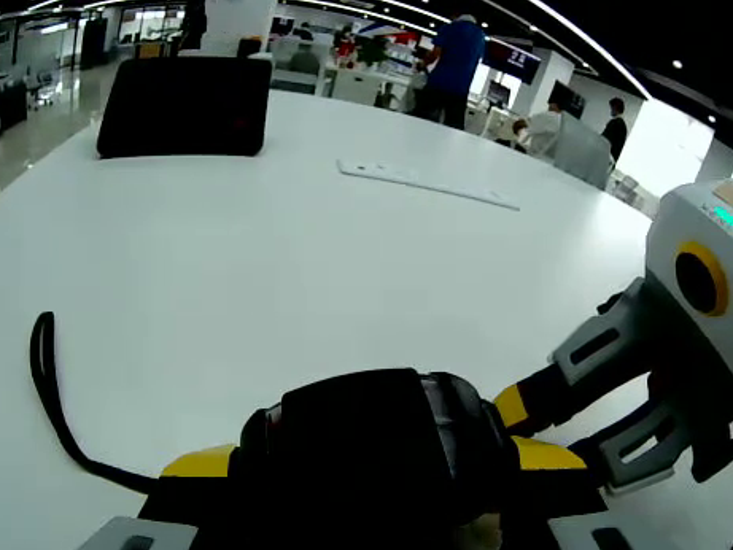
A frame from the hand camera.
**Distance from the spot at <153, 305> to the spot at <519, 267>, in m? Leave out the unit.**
0.33

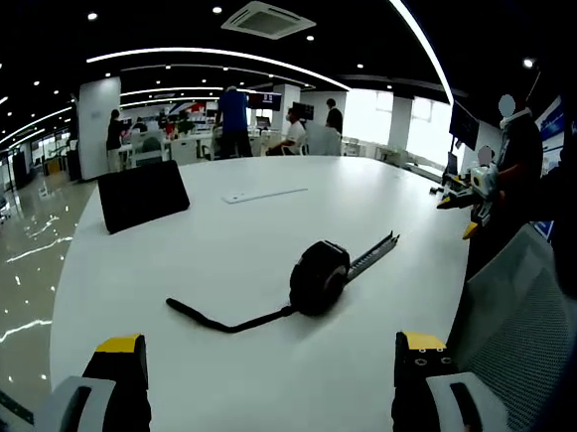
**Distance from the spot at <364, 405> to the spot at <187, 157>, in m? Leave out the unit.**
3.41

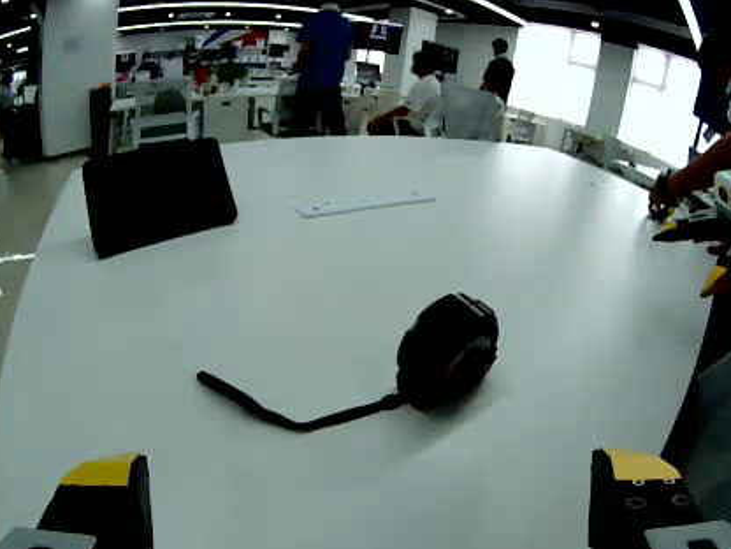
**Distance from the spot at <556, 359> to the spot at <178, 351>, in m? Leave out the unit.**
0.38

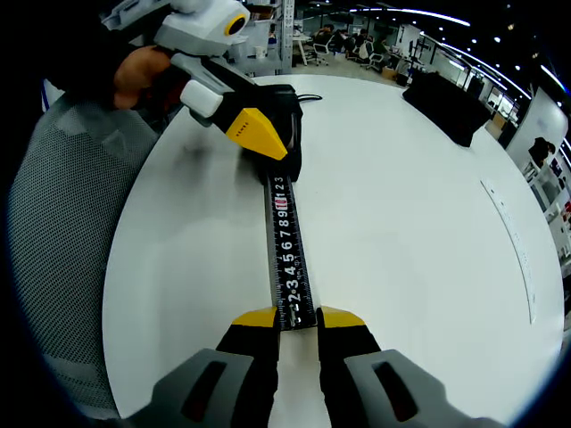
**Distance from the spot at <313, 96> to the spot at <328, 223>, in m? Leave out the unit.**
0.28

